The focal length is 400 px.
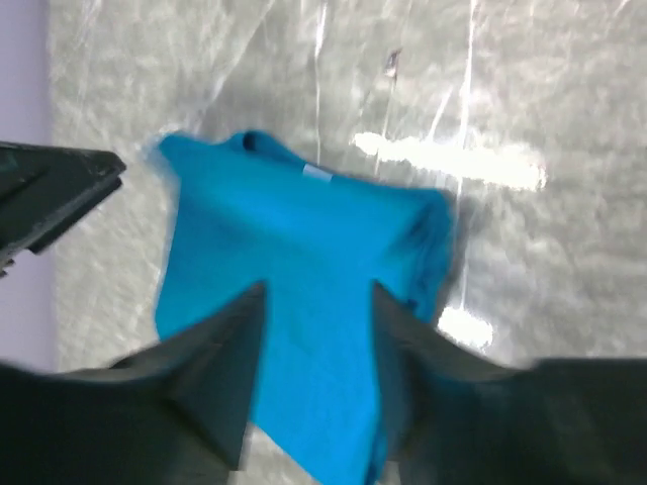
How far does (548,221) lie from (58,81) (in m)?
0.578

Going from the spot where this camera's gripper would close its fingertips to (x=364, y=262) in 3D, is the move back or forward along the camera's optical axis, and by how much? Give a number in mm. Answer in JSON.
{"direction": "forward", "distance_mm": 85}

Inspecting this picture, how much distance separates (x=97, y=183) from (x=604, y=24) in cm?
26.0

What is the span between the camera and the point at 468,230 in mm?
215

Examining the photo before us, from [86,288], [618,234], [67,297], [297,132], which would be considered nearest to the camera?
[618,234]

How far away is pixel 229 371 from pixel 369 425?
0.588 ft

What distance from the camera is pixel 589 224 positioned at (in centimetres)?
18.2

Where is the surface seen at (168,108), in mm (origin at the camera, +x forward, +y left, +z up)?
(364, 150, 122)

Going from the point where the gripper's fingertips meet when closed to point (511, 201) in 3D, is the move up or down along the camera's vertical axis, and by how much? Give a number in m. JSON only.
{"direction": "up", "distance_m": 0.038}

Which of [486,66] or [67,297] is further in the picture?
[67,297]

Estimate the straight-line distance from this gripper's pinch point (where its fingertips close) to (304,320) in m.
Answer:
0.129

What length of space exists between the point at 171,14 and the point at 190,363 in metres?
0.367

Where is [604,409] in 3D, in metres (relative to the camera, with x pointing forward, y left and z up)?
(0.031, -0.021, -0.013)

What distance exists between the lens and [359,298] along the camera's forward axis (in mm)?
245

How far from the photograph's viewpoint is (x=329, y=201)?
239 mm

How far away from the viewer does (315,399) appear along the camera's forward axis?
10.93 inches

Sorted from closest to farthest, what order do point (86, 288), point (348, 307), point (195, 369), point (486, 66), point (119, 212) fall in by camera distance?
point (195, 369)
point (486, 66)
point (348, 307)
point (119, 212)
point (86, 288)

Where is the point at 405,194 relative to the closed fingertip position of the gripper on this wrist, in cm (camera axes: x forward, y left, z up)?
(7.7, -4.7, 4.5)

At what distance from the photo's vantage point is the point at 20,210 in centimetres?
19.8

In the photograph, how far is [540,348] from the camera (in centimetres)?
20.2

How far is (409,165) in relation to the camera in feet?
0.757

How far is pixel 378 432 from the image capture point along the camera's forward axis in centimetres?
24.8

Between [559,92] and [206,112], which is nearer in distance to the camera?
[559,92]

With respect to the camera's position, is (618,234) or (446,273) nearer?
(618,234)

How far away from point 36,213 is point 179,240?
12.6cm

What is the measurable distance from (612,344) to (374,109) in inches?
6.86

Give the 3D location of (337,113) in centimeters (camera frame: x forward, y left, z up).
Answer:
(25.6, -0.3, 8.2)
